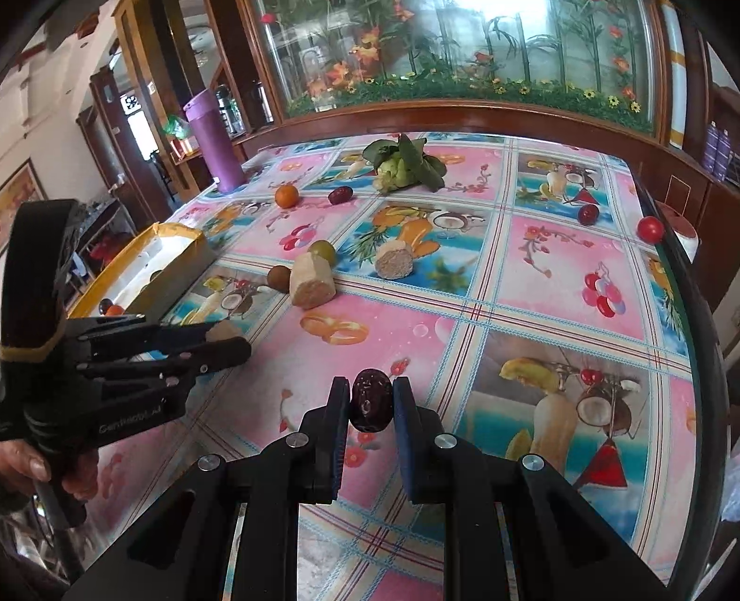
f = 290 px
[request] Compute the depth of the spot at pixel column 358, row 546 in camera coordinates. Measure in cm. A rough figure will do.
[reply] I'd say 10 centimetres.
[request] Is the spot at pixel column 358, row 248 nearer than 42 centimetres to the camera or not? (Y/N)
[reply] Y
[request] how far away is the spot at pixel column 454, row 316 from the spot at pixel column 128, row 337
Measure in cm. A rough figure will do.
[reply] Around 22 centimetres, point to point.
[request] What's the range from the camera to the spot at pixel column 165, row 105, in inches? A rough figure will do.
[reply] Around 52 inches.
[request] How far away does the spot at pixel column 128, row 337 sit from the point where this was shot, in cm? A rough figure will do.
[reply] It's about 14 centimetres away.
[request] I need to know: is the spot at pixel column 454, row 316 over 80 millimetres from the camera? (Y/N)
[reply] Y
